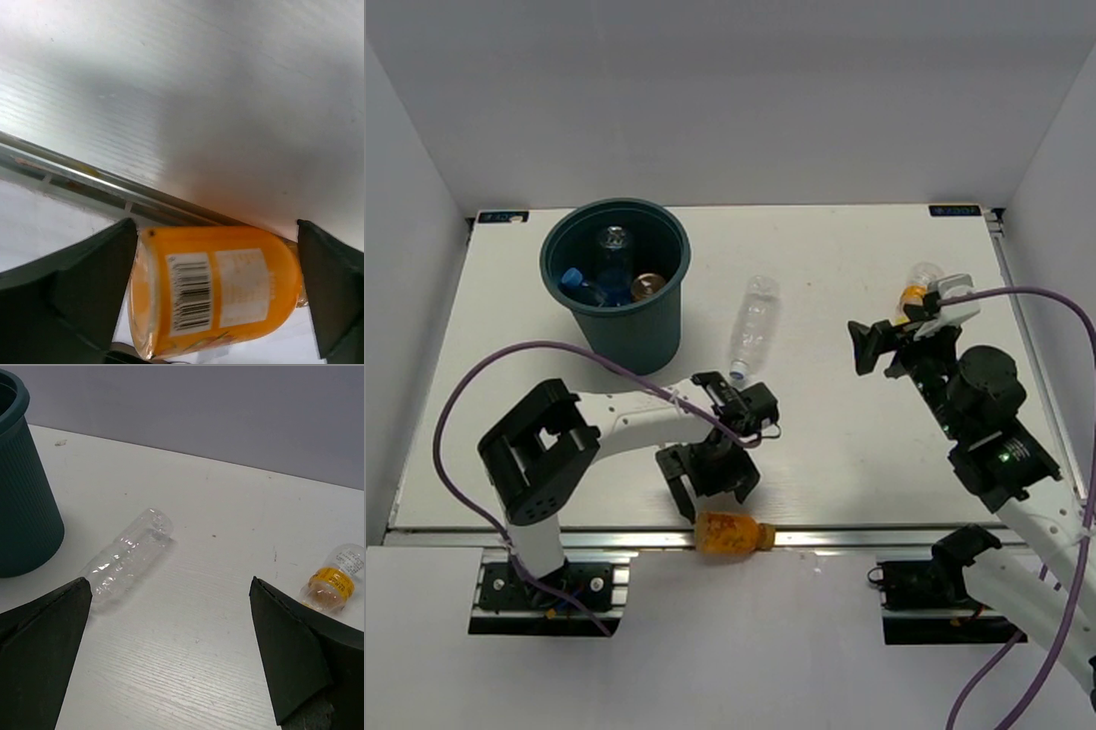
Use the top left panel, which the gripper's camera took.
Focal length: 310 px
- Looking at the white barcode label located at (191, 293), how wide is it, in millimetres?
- 18 mm
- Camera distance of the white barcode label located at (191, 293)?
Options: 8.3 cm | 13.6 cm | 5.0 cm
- 13.6 cm
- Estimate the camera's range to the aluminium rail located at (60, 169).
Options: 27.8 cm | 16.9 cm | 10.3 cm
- 16.9 cm
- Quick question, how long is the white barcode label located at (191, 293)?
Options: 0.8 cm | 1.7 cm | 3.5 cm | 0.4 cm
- 3.5 cm
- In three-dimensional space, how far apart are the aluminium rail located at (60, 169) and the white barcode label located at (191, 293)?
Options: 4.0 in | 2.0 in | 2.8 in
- 4.0 in
